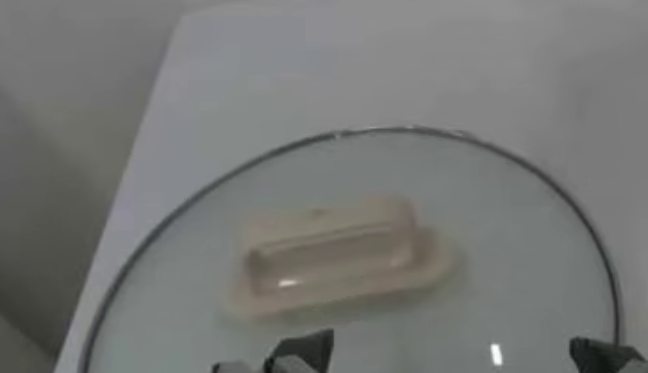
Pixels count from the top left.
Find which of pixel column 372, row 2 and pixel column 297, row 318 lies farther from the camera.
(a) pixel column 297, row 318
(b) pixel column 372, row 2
b

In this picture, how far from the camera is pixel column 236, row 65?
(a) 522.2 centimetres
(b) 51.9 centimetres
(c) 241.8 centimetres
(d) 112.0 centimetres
b

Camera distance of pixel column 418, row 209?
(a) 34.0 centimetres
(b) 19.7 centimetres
a

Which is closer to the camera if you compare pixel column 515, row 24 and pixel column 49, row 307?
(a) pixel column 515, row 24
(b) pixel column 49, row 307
a

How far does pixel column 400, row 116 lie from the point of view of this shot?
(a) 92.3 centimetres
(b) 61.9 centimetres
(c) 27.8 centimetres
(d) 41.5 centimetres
d

